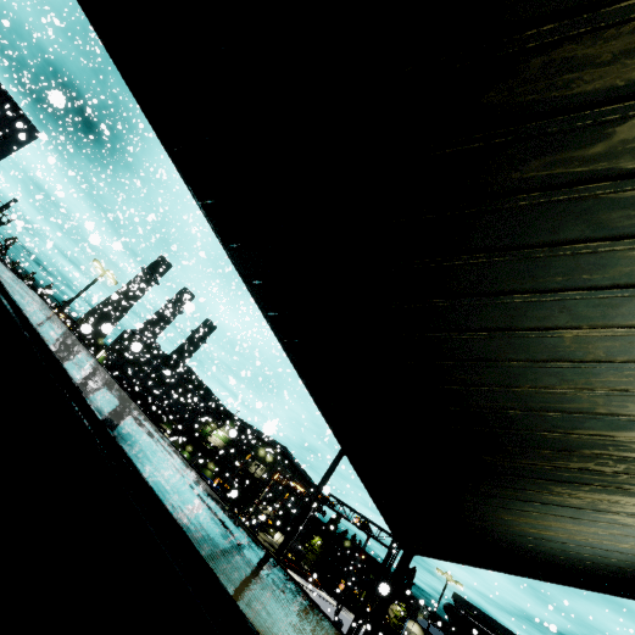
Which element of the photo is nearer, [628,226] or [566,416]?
[628,226]

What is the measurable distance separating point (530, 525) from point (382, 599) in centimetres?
523

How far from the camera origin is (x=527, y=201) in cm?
274

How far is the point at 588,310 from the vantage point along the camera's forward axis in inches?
131

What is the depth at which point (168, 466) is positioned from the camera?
3812 mm

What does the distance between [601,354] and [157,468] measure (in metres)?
4.04

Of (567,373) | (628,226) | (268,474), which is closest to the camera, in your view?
(628,226)

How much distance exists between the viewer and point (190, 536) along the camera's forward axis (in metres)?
2.23

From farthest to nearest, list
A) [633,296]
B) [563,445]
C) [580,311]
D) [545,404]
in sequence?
[563,445]
[545,404]
[580,311]
[633,296]

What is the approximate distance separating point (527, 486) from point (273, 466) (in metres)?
68.1

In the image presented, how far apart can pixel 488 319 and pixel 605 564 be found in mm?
7597

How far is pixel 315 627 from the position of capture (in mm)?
3007

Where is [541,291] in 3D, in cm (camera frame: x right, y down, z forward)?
(181, -21, 330)

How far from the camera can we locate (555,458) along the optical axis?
5.30 meters

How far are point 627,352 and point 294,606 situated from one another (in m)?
3.53

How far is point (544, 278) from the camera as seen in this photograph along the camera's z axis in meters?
3.19

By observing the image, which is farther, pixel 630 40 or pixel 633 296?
pixel 633 296

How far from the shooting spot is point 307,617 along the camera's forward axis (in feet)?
10.2

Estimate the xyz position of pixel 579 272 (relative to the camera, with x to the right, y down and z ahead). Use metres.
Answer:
(1.97, -0.35, 3.08)

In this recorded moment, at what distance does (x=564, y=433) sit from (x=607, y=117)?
3759mm

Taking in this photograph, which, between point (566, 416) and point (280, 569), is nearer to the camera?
point (280, 569)

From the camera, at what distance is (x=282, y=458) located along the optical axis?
2786 inches

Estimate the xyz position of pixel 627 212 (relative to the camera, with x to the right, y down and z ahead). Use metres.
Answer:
(2.01, -0.69, 2.66)
